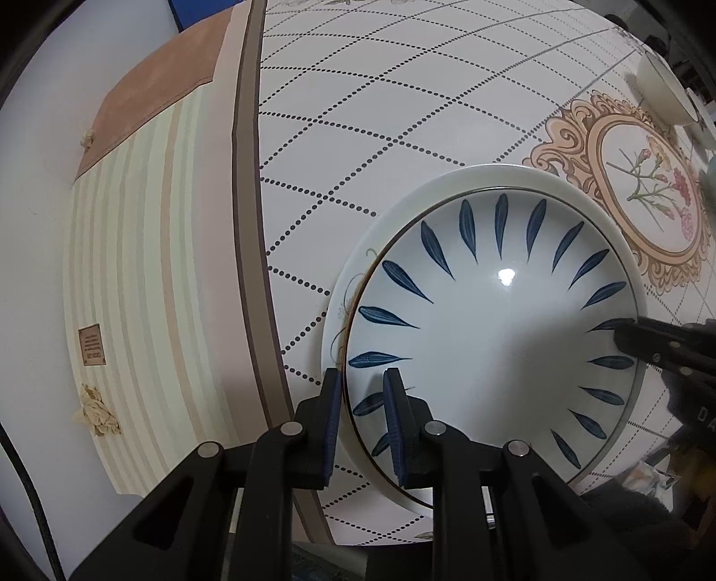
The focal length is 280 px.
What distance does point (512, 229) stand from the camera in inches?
4.97

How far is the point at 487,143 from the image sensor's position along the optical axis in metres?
0.154

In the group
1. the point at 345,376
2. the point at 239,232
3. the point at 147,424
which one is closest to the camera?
the point at 345,376

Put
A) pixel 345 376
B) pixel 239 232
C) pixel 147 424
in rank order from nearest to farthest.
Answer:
pixel 345 376 < pixel 239 232 < pixel 147 424

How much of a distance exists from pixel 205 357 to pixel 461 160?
236 millimetres

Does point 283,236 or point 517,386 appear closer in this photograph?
point 517,386

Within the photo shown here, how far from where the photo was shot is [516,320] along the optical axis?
13.5cm

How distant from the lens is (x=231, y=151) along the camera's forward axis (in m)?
0.178

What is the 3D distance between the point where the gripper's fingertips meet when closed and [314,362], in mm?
53

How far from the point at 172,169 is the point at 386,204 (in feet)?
0.663

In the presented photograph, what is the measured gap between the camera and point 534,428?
12.8 centimetres

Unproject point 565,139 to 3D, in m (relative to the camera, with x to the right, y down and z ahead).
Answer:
(0.165, -0.132, 0.143)

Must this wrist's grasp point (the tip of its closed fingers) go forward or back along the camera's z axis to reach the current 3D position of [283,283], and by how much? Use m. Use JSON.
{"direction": "forward", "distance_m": 0.045}

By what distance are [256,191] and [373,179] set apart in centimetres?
8.4

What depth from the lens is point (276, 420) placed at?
0.180 m

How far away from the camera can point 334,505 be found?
0.580 ft

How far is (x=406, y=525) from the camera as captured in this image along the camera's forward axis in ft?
0.556

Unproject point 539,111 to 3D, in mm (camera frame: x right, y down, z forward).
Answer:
(146, -157, 145)

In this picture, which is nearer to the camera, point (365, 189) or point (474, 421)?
point (474, 421)

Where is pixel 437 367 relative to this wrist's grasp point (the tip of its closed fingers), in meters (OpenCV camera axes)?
(0.042, -0.001, 0.010)

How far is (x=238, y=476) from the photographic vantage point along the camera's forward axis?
6.2 cm

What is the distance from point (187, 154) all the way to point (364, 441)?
26.3 centimetres

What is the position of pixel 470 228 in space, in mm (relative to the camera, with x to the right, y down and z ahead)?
(55, -38, 127)

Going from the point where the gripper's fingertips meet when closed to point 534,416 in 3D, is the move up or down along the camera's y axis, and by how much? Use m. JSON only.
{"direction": "down", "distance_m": 0.033}

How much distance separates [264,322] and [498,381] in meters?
0.152

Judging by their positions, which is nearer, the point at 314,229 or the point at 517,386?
the point at 517,386

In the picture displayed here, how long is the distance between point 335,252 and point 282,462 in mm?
132
